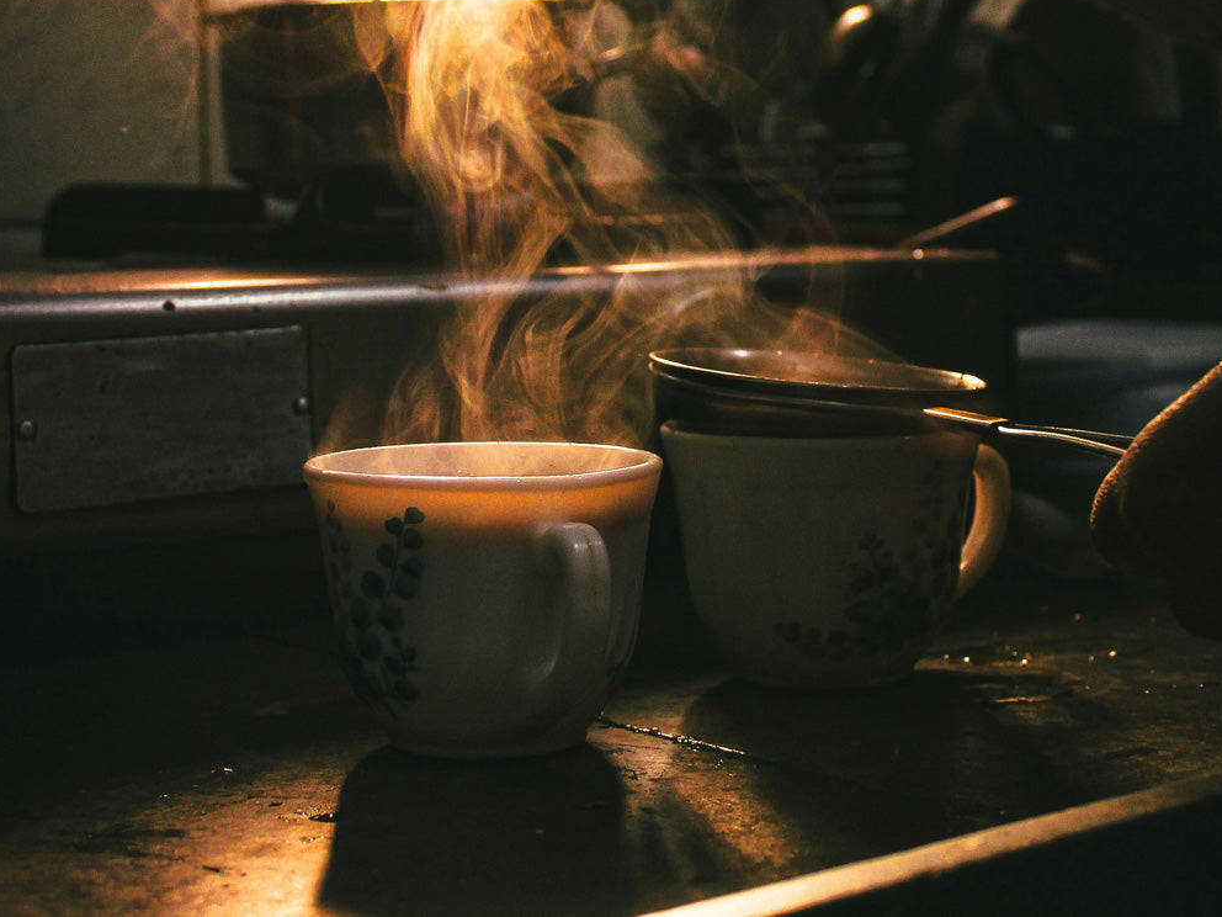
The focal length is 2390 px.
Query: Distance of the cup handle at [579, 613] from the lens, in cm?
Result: 56.5 centimeters
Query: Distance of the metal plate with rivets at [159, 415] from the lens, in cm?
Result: 69.0 centimeters
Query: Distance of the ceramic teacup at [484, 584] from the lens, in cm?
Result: 57.0 centimeters
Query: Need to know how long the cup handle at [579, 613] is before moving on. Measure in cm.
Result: 4.3 centimeters
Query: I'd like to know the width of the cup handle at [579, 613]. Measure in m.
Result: 0.011 meters
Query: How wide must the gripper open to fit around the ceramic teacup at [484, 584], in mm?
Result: 75 millimeters
